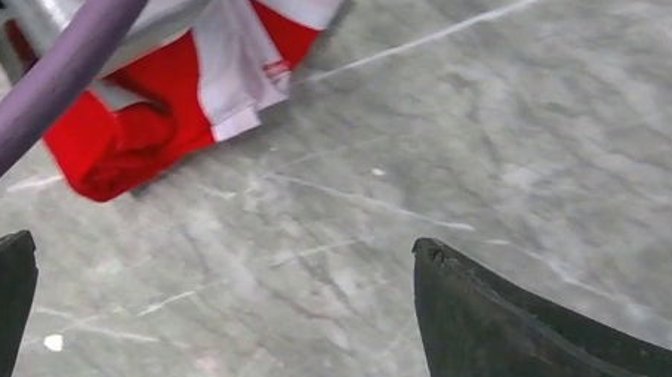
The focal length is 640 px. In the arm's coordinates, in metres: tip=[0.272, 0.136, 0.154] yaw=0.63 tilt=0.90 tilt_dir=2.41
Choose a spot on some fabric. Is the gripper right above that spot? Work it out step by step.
Fabric: at (182, 99)
Spot straight below the gripper: (315, 213)
Gap right in the picture ≈ -0.056 m
Gap up in the picture ≈ 0.051 m
Picture right, in the arm's axes = (cos(yaw), sin(yaw)) = (cos(0.63), sin(0.63)) = (0.808, 0.589)
Picture up, in the arm's axes = (-sin(yaw), cos(yaw)) = (-0.589, 0.808)
Move = gap right × picture right + gap up × picture up = -0.056 × (0.808, 0.589) + 0.051 × (-0.589, 0.808) = (-0.075, 0.008) m
Target = tip + move = (0.272, 0.136) + (-0.075, 0.008) = (0.197, 0.144) m
Distance to move = √((-0.075)² + 0.008²) = 0.075 m
Lined up (within 0.02 m)? 0.075 ≥ 0.02, so no
